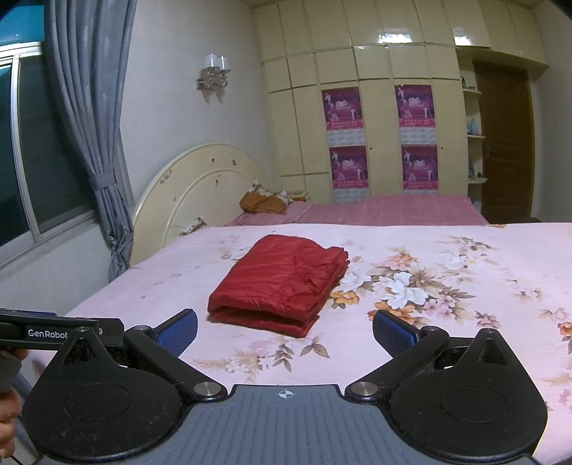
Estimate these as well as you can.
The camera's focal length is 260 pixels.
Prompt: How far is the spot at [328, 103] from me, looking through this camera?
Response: about 243.3 cm

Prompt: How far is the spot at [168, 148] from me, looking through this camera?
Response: about 144.6 cm

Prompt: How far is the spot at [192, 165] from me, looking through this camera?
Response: about 155.6 cm

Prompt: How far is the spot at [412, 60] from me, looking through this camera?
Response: about 194.6 cm

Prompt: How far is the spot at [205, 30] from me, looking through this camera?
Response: about 156.3 cm

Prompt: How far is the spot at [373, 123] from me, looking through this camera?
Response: about 237.0 cm

